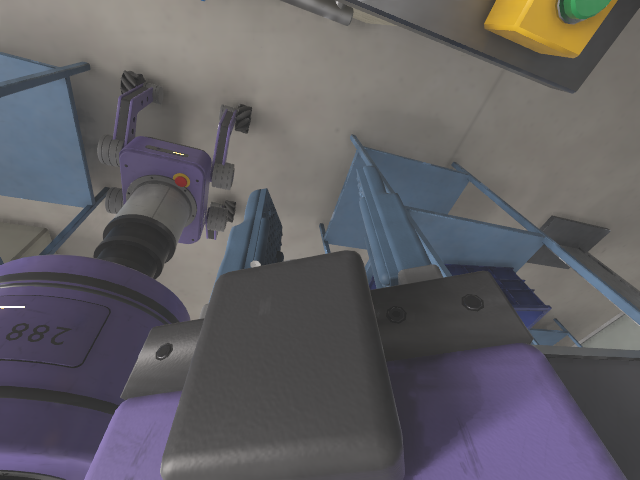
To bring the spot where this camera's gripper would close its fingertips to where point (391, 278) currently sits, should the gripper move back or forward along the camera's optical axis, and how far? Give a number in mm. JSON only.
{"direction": "back", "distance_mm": 68}

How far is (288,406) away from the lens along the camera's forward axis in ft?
0.122

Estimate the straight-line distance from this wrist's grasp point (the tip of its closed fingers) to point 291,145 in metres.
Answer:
1.130

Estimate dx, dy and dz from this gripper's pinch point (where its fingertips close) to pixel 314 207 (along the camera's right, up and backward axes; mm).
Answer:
(-26, 142, -1267)

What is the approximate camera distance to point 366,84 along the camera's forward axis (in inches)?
43.36

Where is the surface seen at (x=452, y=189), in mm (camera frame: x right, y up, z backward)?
(607, 231, -1284)

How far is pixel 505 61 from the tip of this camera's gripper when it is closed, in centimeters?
30.0

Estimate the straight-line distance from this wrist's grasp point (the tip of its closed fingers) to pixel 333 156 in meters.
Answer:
1.168

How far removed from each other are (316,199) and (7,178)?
3.828 ft

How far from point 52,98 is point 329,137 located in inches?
36.87

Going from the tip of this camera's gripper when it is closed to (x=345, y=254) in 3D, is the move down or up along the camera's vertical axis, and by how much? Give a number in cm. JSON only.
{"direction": "down", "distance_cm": 2.5}

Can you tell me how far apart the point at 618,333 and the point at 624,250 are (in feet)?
3.701

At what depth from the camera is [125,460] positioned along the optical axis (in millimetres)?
56

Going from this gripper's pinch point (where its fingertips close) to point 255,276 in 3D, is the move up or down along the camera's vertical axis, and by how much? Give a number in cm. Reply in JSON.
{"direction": "down", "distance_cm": 3.0}

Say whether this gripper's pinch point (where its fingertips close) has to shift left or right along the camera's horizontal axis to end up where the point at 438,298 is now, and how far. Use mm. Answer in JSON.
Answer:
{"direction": "right", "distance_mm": 31}

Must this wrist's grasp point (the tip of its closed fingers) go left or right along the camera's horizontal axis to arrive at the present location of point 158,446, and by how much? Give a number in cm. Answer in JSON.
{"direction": "left", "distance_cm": 3.1}

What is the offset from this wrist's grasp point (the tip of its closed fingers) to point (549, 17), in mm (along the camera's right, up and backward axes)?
(197, 166, -82)

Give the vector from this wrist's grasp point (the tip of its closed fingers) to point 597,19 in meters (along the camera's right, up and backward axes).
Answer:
(0.243, 0.169, -0.087)

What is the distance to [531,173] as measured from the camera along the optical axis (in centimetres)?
147.0

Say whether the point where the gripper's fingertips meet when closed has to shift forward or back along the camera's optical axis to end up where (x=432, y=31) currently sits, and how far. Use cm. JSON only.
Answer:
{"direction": "forward", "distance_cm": 11.9}
